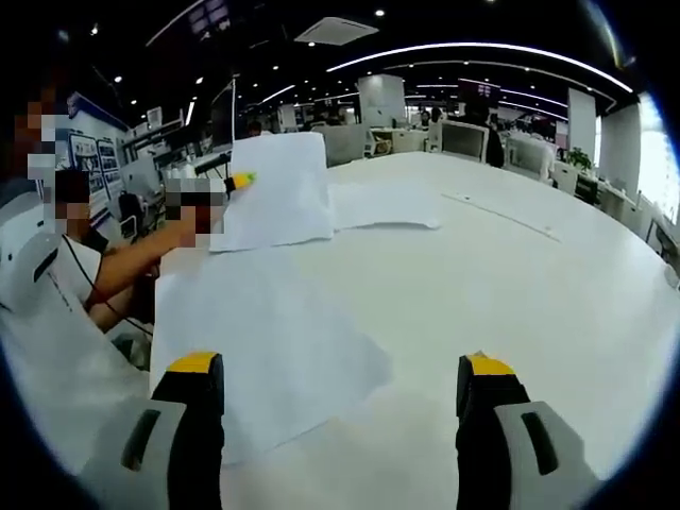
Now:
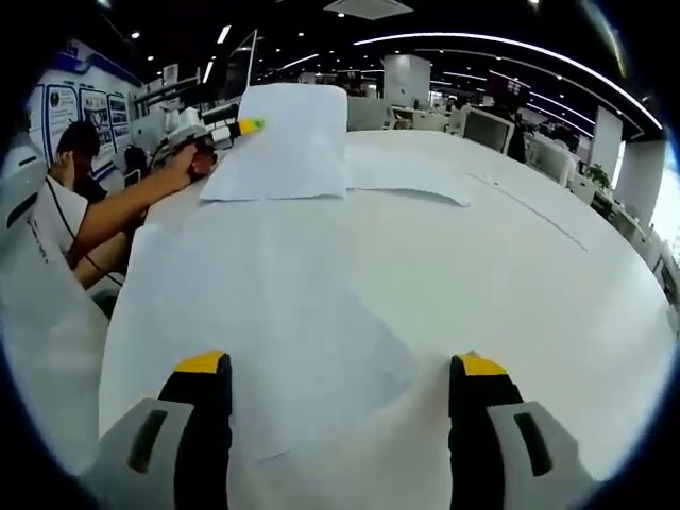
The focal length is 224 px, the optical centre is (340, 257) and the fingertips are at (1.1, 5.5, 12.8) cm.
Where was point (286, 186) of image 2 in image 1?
[281, 233]
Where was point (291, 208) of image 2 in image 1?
[288, 252]
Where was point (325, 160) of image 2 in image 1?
[312, 206]
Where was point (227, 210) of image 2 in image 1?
[235, 260]
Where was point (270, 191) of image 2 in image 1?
[268, 239]
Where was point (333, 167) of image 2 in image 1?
[319, 212]
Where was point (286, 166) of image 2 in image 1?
[279, 215]
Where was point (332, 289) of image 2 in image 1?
[328, 315]
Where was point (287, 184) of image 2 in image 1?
[282, 231]
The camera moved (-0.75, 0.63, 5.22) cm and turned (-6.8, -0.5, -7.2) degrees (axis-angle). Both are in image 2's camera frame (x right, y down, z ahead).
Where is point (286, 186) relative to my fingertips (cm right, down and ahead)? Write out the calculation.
Same point in image 1: (281, 233)
Lens distortion: too large to triangulate
Estimated depth ≈ 28.2 cm
Right of the camera ≈ -7.2 cm
Down from the camera ≈ -9.5 cm
Offset = (right, down, depth) − fingertips = (-7.2, -9.5, 28.2) − (1.1, 5.5, 12.8) = (-8.3, -15.0, 15.4) cm
Between the fingers? no
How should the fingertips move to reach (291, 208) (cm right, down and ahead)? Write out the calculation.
Same point in image 1: (288, 252)
Lens distortion: too large to triangulate
Estimated depth ≈ 24.9 cm
Right of the camera ≈ -5.6 cm
Down from the camera ≈ -5.6 cm
Offset = (right, down, depth) − fingertips = (-5.6, -5.6, 24.9) − (1.1, 5.5, 12.8) = (-6.7, -11.1, 12.1) cm
Between the fingers? no
